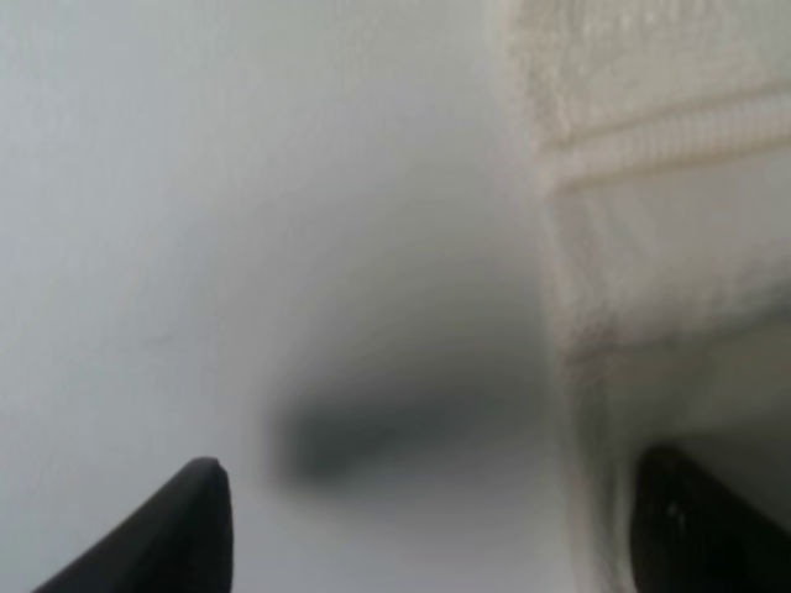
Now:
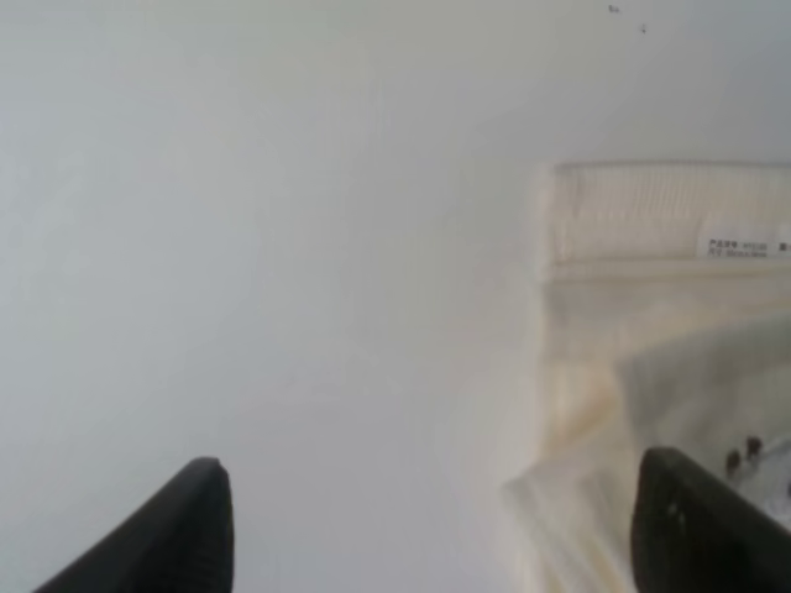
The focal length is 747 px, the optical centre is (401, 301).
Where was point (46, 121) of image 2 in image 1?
out of view
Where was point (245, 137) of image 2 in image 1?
out of view
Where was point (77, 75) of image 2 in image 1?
out of view
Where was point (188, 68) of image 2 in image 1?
out of view
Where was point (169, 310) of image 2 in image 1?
out of view
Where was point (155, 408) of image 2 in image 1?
out of view
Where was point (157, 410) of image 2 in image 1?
out of view
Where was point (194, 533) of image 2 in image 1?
on the gripper
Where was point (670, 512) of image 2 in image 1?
on the gripper
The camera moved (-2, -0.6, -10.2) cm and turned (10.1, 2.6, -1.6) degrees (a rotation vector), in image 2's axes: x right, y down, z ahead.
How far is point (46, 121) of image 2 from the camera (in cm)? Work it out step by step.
Match in image 1: out of view, so can't triangulate
Depth by eye ≈ 18.2 cm
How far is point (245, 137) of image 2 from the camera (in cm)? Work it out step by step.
Match in image 1: out of view, so can't triangulate
Depth by eye ≈ 18.3 cm
